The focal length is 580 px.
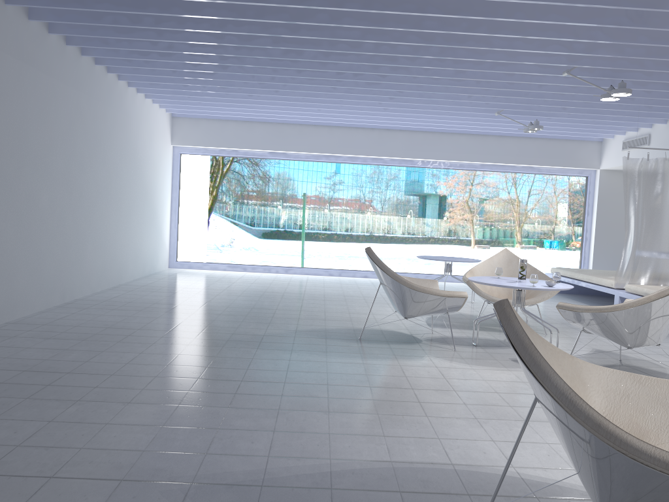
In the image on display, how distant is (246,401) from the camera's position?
302 centimetres

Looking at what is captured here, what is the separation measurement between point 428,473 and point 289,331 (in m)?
2.72

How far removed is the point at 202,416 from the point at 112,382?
2.47 feet

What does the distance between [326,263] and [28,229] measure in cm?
683

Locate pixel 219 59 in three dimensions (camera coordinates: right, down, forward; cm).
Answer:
(-115, -192, 581)

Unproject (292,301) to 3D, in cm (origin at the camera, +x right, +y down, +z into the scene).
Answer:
(-48, 57, 664)

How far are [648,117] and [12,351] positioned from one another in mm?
7428

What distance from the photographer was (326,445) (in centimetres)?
249

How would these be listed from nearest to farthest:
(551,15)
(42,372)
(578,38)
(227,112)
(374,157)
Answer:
(42,372) → (551,15) → (578,38) → (227,112) → (374,157)

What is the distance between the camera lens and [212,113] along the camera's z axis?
29.3 feet

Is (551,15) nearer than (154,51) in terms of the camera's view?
Yes

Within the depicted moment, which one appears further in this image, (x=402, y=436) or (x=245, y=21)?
(x=245, y=21)

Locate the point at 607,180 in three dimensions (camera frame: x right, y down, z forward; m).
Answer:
(4.49, -1.17, 9.52)

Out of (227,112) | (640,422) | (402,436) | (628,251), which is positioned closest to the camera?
(640,422)

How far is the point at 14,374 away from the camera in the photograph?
3257 mm

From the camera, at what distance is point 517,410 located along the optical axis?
3099mm

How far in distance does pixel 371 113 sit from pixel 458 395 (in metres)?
5.72

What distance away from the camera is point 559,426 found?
1.55 metres

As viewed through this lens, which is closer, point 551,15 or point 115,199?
point 551,15

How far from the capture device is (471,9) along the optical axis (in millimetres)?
4122

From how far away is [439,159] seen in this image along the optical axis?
9.44 meters

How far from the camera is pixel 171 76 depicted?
6502mm

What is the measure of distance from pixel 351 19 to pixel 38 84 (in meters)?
2.74
